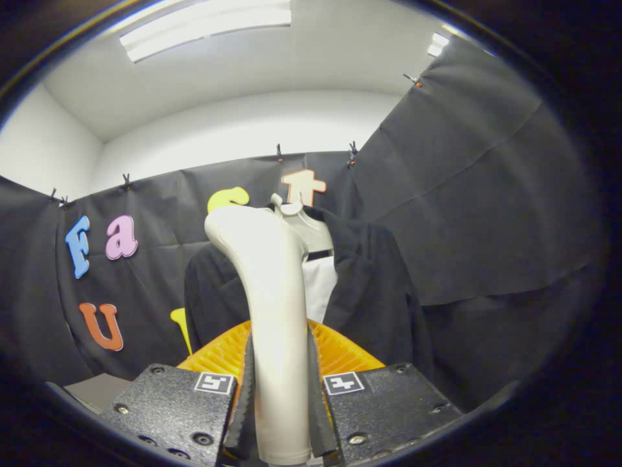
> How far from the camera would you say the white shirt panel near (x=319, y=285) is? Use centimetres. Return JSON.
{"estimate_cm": 33.2}
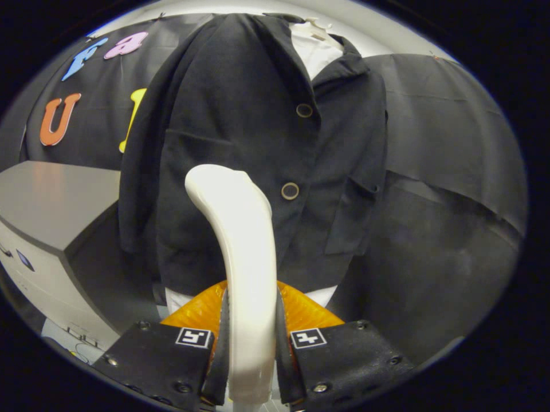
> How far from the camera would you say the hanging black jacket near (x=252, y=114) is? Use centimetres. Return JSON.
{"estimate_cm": 18.7}
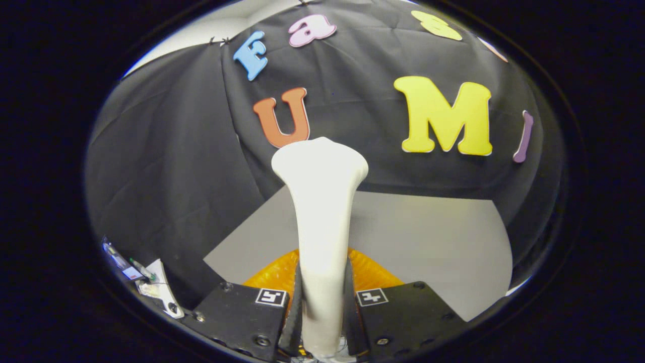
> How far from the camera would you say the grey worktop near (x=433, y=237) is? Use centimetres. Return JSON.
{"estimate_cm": 22.4}
